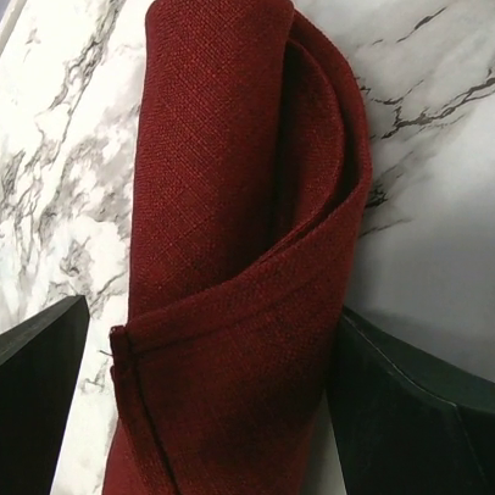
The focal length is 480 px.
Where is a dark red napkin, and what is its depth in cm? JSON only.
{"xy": [254, 165], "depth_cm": 12.7}
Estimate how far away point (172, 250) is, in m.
0.127
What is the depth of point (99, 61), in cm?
23.4
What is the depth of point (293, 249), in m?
0.113
